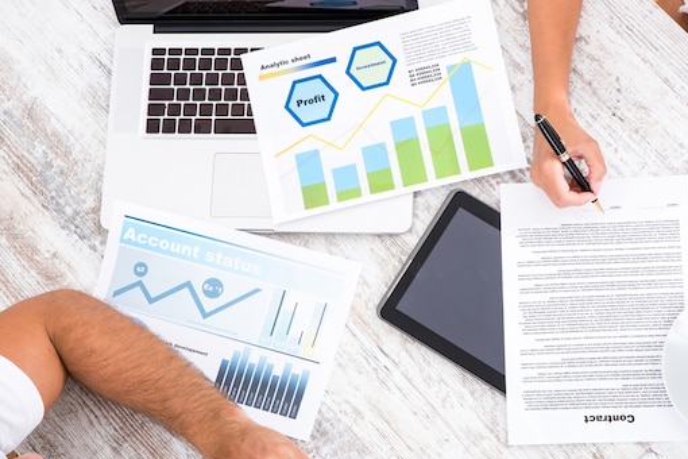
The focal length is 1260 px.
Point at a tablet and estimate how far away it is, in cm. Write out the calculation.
Position in the image: (456, 288)
Opposite edges: (453, 191), (462, 366)
Apparent span = sqrt((462 - 453)**2 + (366 - 191)**2) = 175 px
Real span ~ 18.9 cm
Depth = focal length * real span / apparent span = 1260 * 18.9 / 175 = 136.1 cm
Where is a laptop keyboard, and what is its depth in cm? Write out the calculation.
Position in the image: (198, 92)
Opposite edges: (150, 87), (248, 97)
Apparent span = sqrt((248 - 150)**2 + (97 - 87)**2) = 99 px
Real span ~ 10.9 cm
Depth = focal length * real span / apparent span = 1260 * 10.9 / 99 = 138.7 cm
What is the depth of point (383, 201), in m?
1.373
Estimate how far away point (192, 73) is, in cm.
139.1
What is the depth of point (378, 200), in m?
1.371
